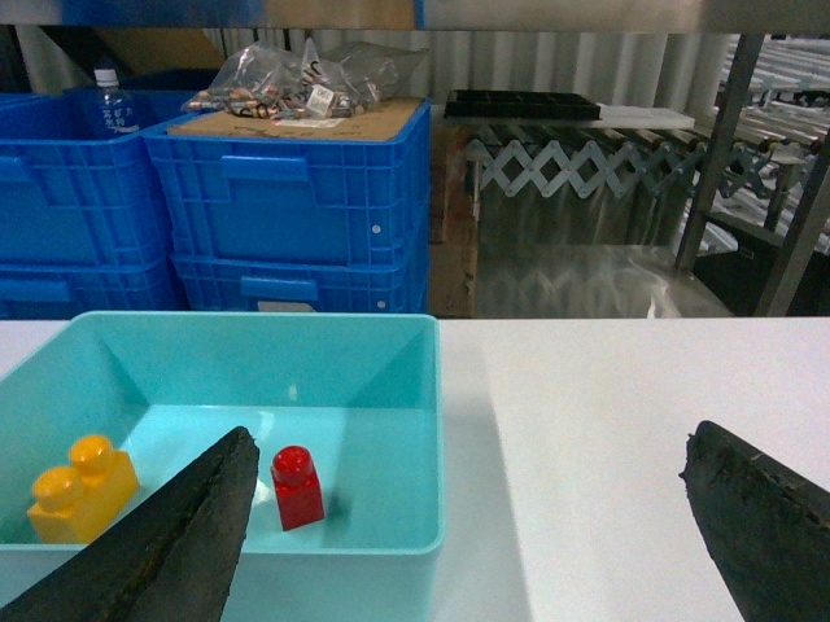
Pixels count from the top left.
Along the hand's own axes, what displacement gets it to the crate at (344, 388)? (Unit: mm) left by 86mm, then down by 224mm, then forward by 311mm
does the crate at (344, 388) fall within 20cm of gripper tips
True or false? false
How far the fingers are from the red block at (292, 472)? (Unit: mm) approx. 285mm
